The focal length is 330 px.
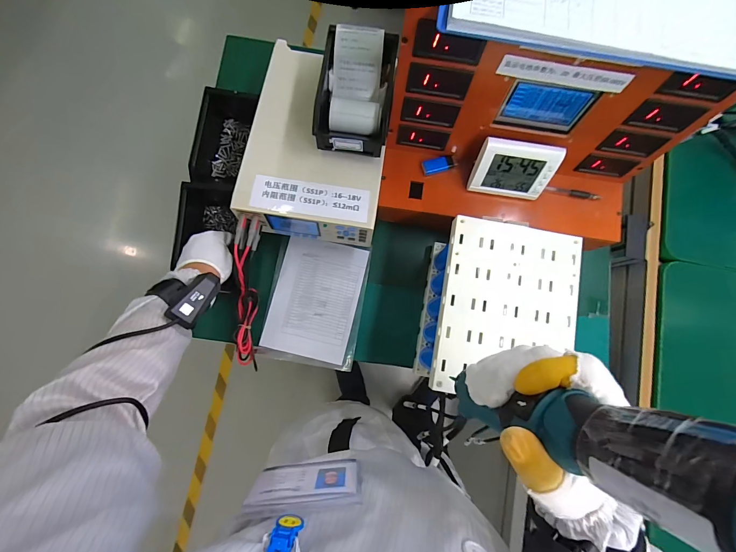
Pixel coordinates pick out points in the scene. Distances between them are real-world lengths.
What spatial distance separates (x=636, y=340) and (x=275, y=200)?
0.660 m

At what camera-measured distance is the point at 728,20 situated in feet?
1.045

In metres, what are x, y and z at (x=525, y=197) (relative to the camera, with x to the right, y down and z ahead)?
(0.253, -0.126, 0.525)

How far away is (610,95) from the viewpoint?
0.401m

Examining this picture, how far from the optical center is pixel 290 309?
1.917ft

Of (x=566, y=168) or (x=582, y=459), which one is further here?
(x=566, y=168)

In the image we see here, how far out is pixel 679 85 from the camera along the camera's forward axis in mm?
374

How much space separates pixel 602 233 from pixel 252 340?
0.618 meters

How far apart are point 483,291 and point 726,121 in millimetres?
591

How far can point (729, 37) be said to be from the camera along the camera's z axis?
1.028 feet

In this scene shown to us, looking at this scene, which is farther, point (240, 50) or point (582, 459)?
point (240, 50)

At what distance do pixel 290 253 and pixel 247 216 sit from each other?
12.5 cm

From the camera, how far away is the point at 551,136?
0.475 m

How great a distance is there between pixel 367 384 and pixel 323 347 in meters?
0.756

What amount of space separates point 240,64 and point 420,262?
1.792ft

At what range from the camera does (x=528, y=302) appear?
17.08 inches

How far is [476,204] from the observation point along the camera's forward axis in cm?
55.2

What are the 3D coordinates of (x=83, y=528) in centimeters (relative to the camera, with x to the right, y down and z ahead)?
(-15.2, 13.5, 17.5)

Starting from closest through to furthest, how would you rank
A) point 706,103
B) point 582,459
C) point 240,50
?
point 582,459 → point 706,103 → point 240,50

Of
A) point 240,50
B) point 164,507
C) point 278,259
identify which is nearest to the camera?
point 278,259

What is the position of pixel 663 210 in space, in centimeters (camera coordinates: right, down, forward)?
(53.8, -12.0, 59.5)

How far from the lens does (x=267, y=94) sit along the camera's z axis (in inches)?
21.41

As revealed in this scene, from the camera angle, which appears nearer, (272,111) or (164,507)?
(272,111)
